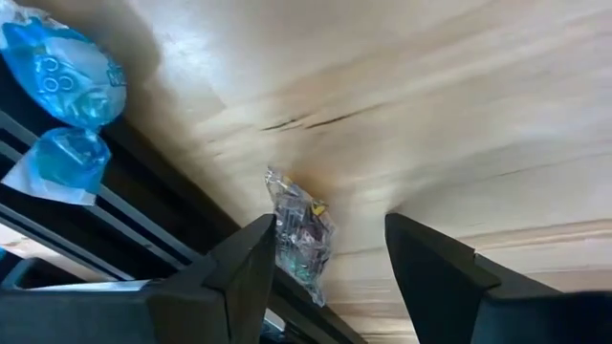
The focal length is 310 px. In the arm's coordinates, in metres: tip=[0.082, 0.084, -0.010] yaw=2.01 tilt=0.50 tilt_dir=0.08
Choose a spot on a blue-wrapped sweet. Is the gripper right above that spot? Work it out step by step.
Blue-wrapped sweet: at (62, 86)
Where the gripper would land: (337, 221)
Offset right in the image ≈ -0.064 m
Offset up in the image ≈ 0.056 m
Image right, in the arm's axes = (cos(yaw), sin(yaw)) = (cos(2.01), sin(2.01)) = (-0.425, 0.905)
Image up, in the arm's axes = (-sin(yaw), cos(yaw)) = (-0.905, -0.425)
Move = offset right × image right + offset up × image up = -0.064 × (-0.425, 0.905) + 0.056 × (-0.905, -0.425) = (-0.023, -0.082) m
Target = tip + move = (0.082, 0.084) + (-0.023, -0.082) = (0.059, 0.002) m
Distance to move = √((-0.023)² + (-0.082)²) = 0.085 m
Lined up (within 0.02 m)? 0.085 ≥ 0.02, so no
